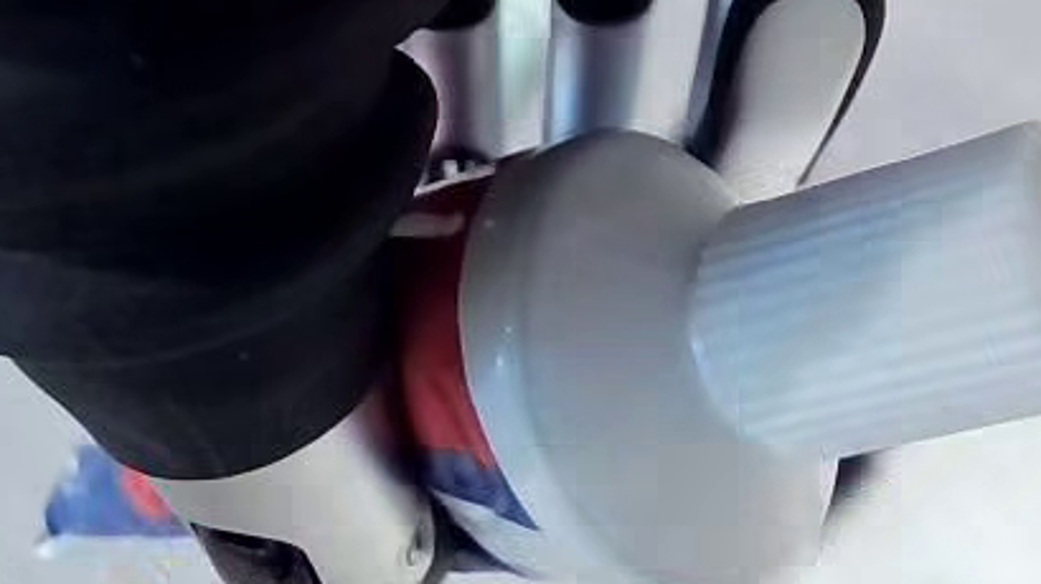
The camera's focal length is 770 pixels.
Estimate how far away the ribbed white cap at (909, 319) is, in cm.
7.7
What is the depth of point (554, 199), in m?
0.08
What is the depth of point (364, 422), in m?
0.08
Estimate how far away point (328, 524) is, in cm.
8.9
